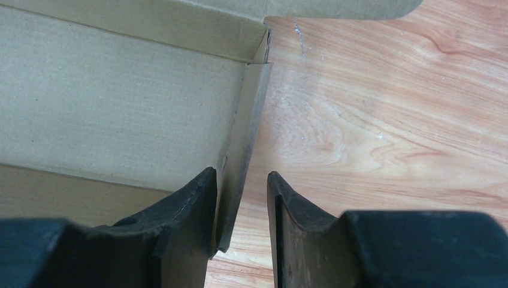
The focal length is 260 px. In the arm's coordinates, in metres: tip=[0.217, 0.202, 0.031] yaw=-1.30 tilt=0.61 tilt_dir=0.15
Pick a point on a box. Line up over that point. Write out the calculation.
Box: pixel (135, 76)
Going straight down, the gripper lands at: (241, 173)
Offset right in the image ≈ -0.059 m
Offset up in the image ≈ 0.055 m
Image right, in the arm's axes = (cos(yaw), sin(yaw)) = (cos(-1.30), sin(-1.30)) = (0.267, -0.964)
Image up, in the arm's axes = (-sin(yaw), cos(yaw)) = (0.964, 0.267)
Move = offset right × image right + offset up × image up = -0.059 × (0.267, -0.964) + 0.055 × (0.964, 0.267) = (0.037, 0.072) m
Target = tip + move = (0.217, 0.202) + (0.037, 0.072) = (0.254, 0.274) m
Length of the move = √(0.037² + 0.072²) = 0.081 m
Lined up before the move (within 0.02 m)? 0.081 ≥ 0.02, so no
